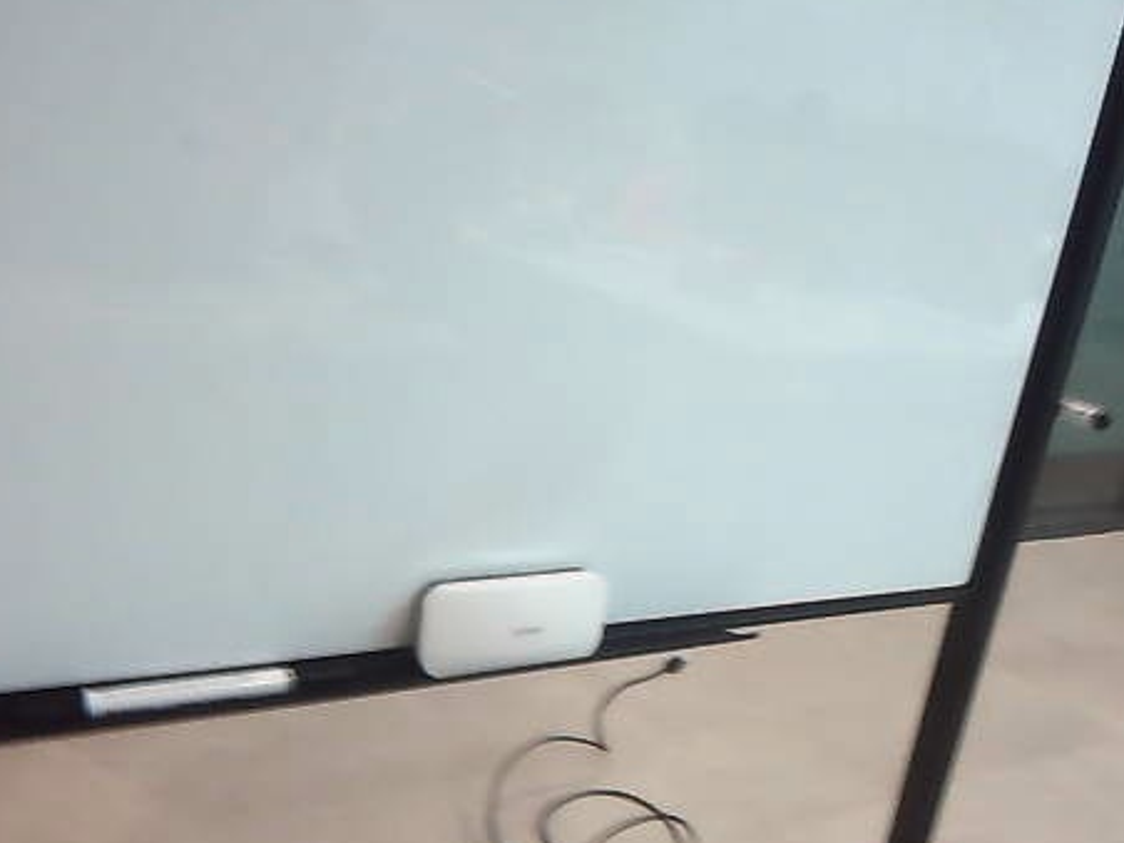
Test: the small white box at [483, 625] width greater than 1in? Reply YES or NO.
YES
